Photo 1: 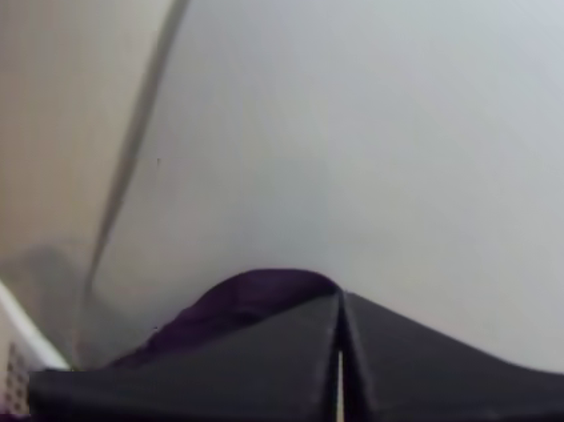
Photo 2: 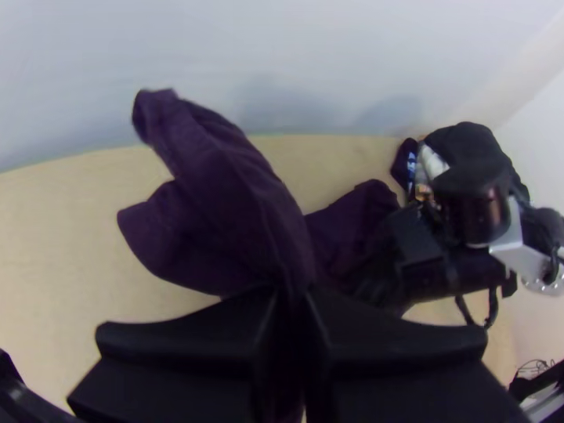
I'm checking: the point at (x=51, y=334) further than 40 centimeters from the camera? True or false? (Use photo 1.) true
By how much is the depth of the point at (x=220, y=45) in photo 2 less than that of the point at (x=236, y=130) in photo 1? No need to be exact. 24 centimeters
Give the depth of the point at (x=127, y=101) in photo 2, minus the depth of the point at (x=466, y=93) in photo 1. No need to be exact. -10 centimeters
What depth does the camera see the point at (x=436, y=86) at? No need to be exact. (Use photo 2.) 60 centimeters
